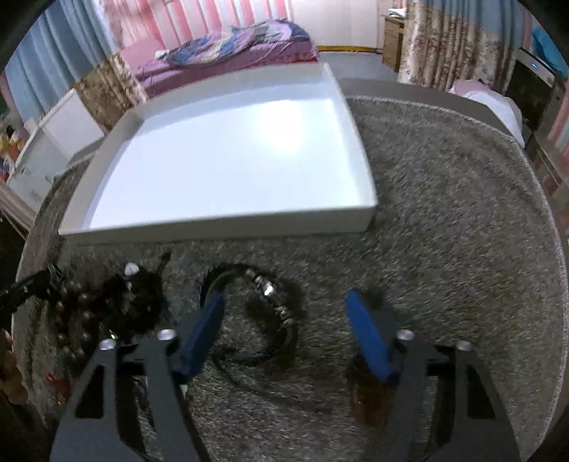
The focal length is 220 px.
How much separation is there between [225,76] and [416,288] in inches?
13.10

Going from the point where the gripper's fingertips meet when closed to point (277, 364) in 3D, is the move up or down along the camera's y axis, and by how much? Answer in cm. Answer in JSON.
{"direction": "down", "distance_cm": 4.3}

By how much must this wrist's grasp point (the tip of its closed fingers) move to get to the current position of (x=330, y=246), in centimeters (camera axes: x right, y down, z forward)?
(3.0, -2.8, 1.8)

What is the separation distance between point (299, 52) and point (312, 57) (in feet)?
0.394

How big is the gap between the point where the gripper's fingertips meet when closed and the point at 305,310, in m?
0.016

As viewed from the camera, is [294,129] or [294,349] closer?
[294,349]

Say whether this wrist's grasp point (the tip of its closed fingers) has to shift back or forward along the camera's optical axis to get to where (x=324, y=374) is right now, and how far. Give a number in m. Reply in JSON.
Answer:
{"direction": "back", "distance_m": 0.020}

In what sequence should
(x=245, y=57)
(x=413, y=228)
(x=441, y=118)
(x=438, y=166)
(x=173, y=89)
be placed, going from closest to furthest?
1. (x=413, y=228)
2. (x=438, y=166)
3. (x=441, y=118)
4. (x=245, y=57)
5. (x=173, y=89)

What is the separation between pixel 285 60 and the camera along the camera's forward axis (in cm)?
146.5

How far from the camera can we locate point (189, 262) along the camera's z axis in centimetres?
15.6

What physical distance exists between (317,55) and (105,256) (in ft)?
6.820

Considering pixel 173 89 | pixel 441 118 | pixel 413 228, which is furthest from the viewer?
pixel 173 89

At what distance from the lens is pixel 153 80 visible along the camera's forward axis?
1482 mm

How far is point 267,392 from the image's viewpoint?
10.8cm

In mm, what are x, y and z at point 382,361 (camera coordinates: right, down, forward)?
(35, 46, 64)

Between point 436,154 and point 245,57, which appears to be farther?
point 245,57

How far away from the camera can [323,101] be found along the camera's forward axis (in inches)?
9.04

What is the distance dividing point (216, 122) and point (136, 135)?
0.161m

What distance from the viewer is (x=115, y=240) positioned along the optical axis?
165 mm

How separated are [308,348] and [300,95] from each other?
0.904 feet

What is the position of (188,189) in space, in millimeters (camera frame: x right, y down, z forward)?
(-90, -42, 189)

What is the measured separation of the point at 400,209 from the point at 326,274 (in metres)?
0.079

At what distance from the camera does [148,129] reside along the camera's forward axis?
26.8 centimetres

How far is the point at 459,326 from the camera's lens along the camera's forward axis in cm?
10.5

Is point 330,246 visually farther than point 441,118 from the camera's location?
No

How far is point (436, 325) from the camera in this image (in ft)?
0.362

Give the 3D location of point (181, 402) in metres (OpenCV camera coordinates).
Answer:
(-0.029, 0.048, 0.043)
